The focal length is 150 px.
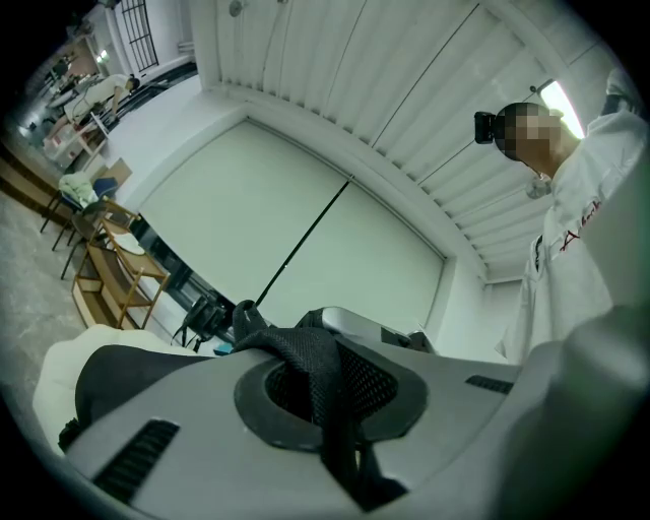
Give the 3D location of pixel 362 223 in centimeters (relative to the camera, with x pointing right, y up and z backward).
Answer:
(38.8, 38.5, -164.7)

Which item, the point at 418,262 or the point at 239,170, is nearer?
the point at 239,170

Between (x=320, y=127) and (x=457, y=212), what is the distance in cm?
201.3

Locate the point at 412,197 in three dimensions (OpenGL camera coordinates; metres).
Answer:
(1.028, 0.735, -1.625)

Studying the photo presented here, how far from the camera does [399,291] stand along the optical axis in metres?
1.60

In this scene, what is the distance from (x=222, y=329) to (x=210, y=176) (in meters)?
1.57

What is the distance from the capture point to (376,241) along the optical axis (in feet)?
5.41

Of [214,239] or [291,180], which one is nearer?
[214,239]

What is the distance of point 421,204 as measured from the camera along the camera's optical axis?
164.8 cm

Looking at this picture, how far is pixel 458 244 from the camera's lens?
5.720 feet

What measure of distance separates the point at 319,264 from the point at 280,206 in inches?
27.04

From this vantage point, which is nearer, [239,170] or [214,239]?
[214,239]

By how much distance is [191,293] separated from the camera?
121.2 centimetres

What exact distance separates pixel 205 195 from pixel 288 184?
2.868ft

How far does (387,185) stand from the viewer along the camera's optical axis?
5.302 ft

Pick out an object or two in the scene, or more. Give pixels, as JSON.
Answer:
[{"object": "black mesh strap", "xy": [314, 349]}]

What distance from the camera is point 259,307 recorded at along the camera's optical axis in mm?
1191

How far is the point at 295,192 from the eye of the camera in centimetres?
151.0
